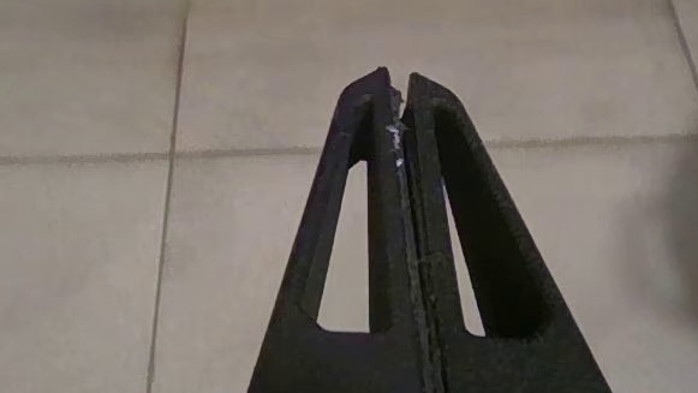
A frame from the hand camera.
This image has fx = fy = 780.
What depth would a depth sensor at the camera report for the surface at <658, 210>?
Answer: 81.8 centimetres.
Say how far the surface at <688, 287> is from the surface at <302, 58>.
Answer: 47.3 centimetres.
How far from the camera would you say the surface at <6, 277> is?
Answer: 78.8 centimetres.
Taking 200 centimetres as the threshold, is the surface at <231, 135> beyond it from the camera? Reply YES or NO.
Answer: NO.
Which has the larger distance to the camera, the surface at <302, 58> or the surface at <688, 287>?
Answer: The surface at <302, 58>.
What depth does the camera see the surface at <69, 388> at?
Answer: 74.0 centimetres.
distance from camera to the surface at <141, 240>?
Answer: 80.5 centimetres.
